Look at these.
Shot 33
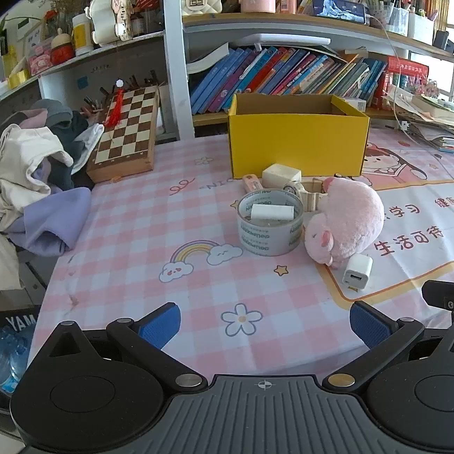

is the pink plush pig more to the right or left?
right
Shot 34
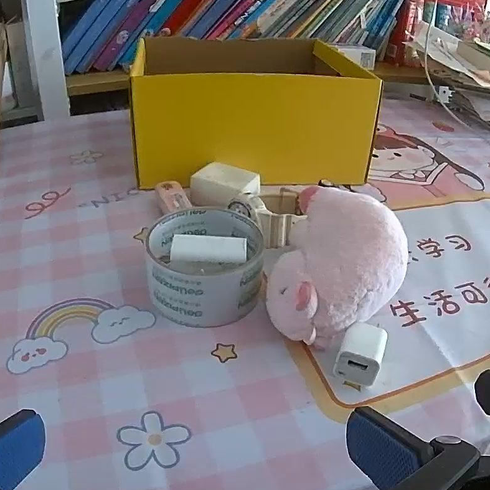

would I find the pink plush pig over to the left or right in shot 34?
right
